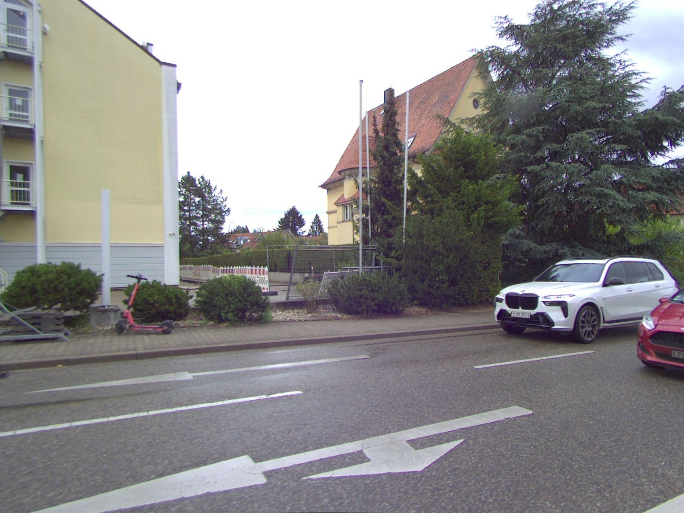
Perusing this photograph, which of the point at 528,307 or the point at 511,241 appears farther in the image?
the point at 511,241

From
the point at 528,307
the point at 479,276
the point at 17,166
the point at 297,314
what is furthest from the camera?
the point at 17,166

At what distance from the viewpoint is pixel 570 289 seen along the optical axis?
30.1ft

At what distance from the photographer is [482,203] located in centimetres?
1388

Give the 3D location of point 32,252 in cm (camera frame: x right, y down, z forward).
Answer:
(-1355, -14, 1807)

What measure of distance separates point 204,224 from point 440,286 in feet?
168

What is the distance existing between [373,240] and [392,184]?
2.22 meters

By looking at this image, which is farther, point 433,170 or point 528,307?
point 433,170

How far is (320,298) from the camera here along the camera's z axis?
41.0 feet

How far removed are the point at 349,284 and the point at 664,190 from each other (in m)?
17.0

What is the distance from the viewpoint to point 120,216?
19925 millimetres

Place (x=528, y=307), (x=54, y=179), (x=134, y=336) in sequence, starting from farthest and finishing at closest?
(x=54, y=179), (x=528, y=307), (x=134, y=336)

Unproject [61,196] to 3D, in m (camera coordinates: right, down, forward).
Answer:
(-12.66, -2.60, 18.65)

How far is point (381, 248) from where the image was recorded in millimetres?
15749

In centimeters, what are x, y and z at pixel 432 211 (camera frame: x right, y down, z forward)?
(308, -148, 1441)

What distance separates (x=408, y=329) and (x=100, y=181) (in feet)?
55.0

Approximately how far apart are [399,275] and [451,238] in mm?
2379

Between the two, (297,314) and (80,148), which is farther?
(80,148)

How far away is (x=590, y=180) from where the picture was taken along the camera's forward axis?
1818 cm

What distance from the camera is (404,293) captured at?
1232 centimetres

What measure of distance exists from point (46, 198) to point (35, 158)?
91.7 inches

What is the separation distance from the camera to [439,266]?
12.7m

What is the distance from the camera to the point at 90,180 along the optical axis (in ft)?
63.2
